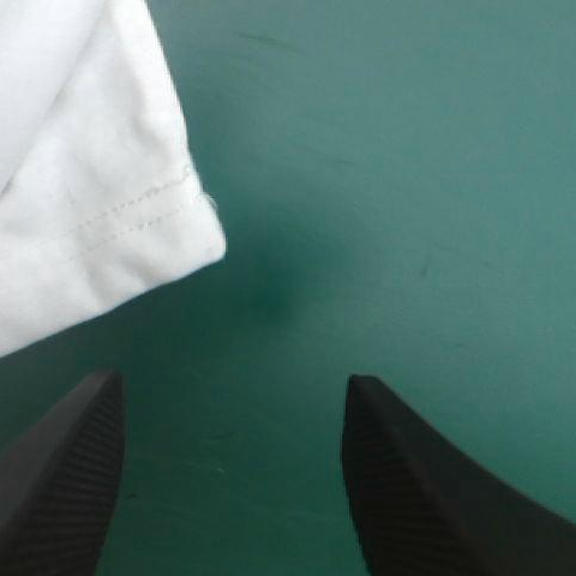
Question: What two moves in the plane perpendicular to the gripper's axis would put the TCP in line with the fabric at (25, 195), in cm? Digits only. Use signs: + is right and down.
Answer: [-4.9, -3.9]

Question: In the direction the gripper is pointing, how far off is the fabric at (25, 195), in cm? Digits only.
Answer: 3.2

